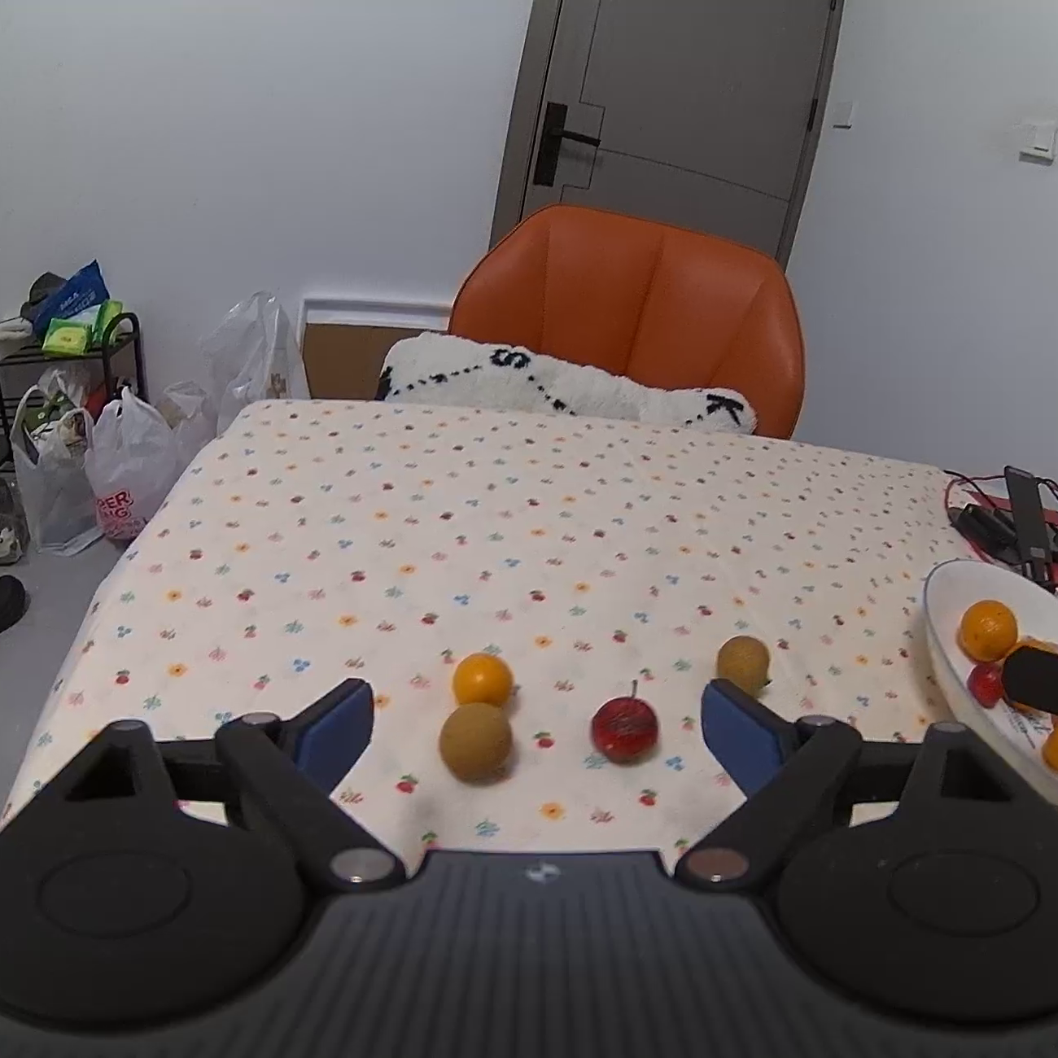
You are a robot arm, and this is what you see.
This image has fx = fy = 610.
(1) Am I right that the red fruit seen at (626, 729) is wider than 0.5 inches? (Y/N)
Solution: Y
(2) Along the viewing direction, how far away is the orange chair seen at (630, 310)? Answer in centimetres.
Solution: 79.3 centimetres
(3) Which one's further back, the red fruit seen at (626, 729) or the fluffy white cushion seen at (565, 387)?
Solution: the fluffy white cushion
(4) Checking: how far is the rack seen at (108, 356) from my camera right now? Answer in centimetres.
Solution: 122.7 centimetres
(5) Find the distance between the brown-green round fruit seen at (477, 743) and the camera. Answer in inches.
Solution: 7.8 inches
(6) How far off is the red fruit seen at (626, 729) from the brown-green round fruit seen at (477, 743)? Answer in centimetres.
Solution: 5.7 centimetres
